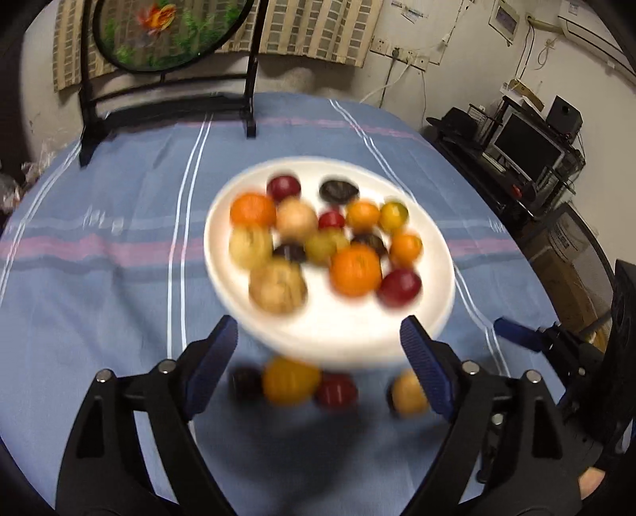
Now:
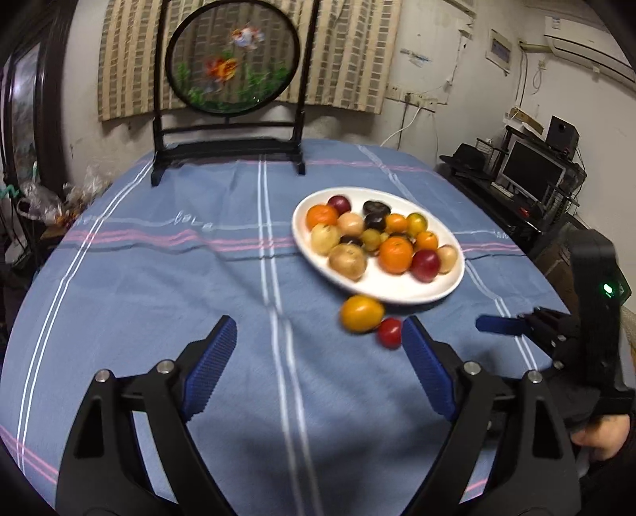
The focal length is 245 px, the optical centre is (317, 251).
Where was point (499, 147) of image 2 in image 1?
[493, 116]
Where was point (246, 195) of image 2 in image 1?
[171, 173]
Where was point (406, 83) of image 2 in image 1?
[395, 38]
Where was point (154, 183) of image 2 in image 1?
[83, 164]
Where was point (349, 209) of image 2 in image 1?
[297, 194]
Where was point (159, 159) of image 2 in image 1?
[88, 134]
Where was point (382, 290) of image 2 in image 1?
[328, 332]
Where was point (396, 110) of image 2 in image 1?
[381, 65]
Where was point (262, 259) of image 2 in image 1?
[170, 278]
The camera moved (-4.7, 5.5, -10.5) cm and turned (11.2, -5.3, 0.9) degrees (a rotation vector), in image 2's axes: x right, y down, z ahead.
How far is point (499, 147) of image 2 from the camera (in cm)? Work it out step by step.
In image 1: (493, 116)
Lens distortion: too large to triangulate
Estimated depth: about 121.5 cm
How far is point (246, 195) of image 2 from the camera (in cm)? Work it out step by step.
In image 1: (171, 173)
Lens distortion: too large to triangulate
Estimated depth: about 41.5 cm
